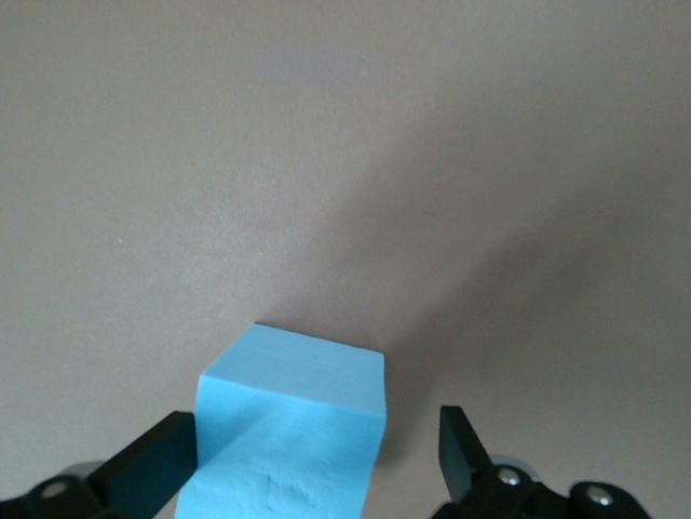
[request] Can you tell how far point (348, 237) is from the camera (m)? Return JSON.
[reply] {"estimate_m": 0.181}
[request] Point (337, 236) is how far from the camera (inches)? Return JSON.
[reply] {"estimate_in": 7.1}
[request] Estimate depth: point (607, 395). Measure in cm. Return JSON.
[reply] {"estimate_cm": 18.1}
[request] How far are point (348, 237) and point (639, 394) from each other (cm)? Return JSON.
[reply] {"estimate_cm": 14.4}
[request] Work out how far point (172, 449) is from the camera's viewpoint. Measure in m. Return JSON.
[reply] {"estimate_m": 0.129}
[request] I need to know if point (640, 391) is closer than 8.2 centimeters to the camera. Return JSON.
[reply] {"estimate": false}
